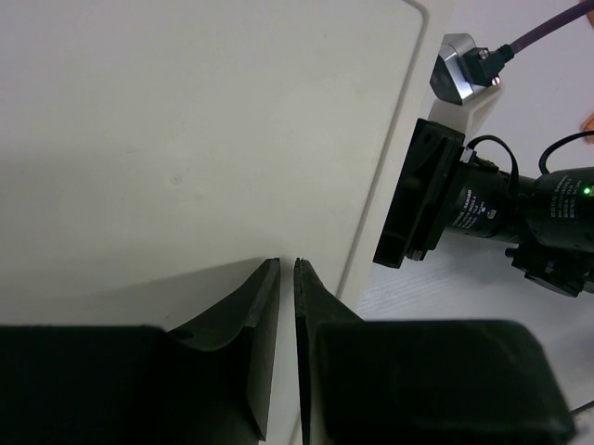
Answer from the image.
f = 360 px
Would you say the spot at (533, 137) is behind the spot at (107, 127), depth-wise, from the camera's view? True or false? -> true
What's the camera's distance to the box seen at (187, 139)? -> 13.5cm
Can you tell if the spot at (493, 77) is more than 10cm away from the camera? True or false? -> true
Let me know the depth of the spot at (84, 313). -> 13.2cm
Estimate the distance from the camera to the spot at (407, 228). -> 25.6cm
